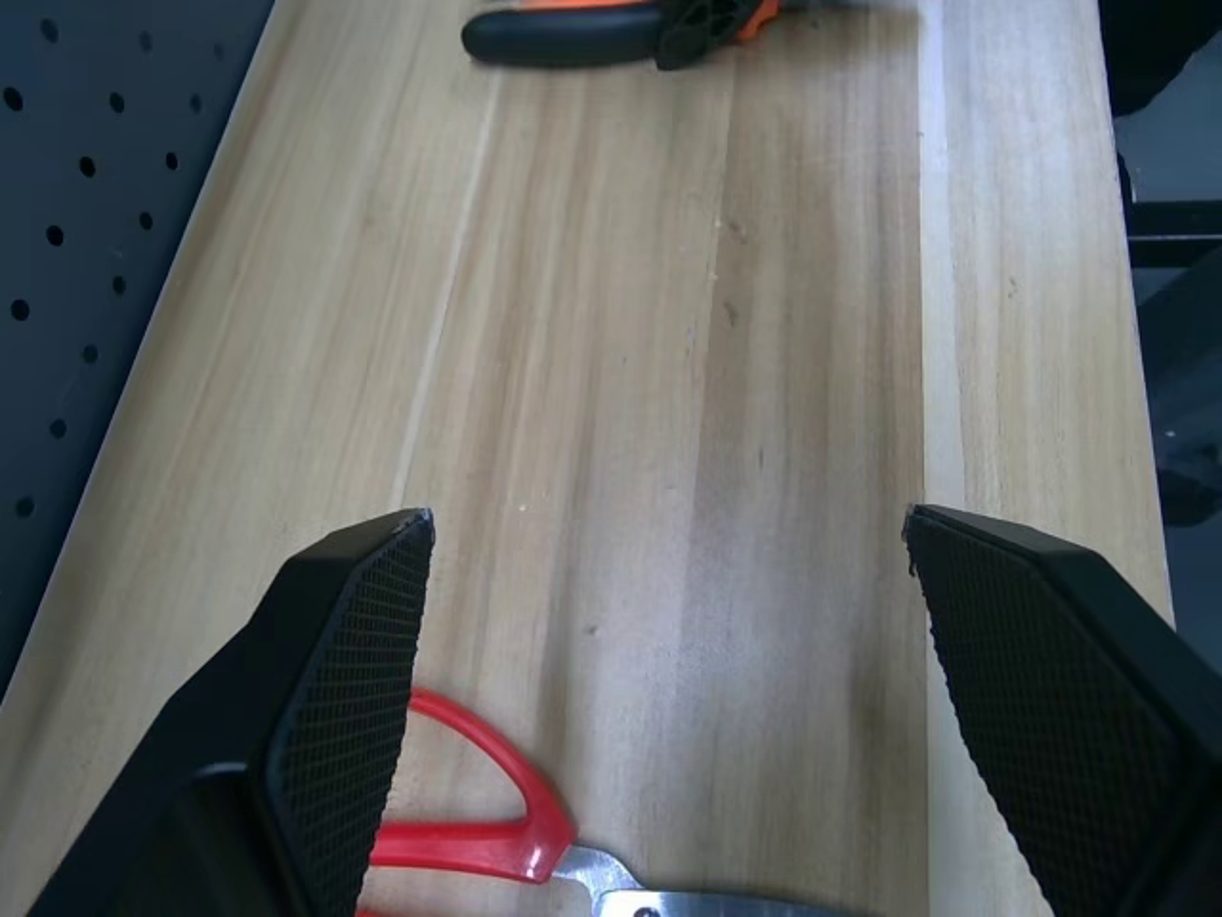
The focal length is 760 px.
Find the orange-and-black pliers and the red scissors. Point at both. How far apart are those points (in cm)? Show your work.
Orange-and-black pliers: at (537, 33), depth ≈ 26.1 cm
Red scissors: at (531, 849), depth ≈ 18.1 cm
Gap in the image plane ≈ 24.4 cm
Depth gap = 26.1 − 18.1 = 8.0 cm
Distance = √(gap in the image plane² + depth gap²) = √(24.4² + 8.0²) = 25.7 cm
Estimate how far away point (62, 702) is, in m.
0.216
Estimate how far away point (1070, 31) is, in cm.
24.2
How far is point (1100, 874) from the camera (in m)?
0.065
